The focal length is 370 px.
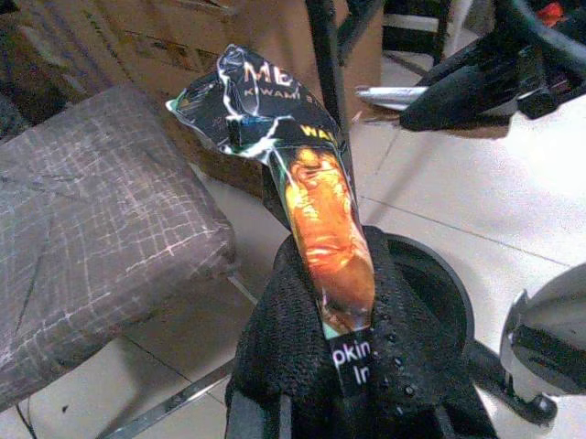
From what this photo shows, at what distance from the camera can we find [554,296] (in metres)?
0.356

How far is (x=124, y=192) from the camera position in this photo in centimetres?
46.3

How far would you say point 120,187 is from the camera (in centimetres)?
46.7

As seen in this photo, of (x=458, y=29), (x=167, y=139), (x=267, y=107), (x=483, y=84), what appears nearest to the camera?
(x=267, y=107)

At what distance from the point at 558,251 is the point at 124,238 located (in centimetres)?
81.3

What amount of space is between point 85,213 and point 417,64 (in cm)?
96.6

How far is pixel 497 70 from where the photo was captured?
17.7 centimetres

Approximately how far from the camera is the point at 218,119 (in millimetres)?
82

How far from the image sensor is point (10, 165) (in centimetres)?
53.3

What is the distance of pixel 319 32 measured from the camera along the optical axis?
40.5cm

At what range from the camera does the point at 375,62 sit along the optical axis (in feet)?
3.086

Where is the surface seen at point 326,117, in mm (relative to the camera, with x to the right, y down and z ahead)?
(7, -25, 89)

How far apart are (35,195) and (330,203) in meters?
0.557

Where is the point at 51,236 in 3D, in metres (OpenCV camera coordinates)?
(-0.301, 0.019, 0.453)

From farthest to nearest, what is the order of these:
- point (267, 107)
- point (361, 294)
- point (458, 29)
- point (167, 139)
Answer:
point (458, 29) → point (167, 139) → point (267, 107) → point (361, 294)

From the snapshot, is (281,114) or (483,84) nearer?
(281,114)

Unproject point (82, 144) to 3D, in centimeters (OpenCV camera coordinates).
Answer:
(-30.1, -10.6, 52.0)

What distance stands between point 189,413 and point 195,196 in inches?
18.67

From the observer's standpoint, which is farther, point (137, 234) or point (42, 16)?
point (42, 16)

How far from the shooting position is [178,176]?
0.473m

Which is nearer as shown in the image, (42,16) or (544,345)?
(544,345)

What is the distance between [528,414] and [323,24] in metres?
0.677
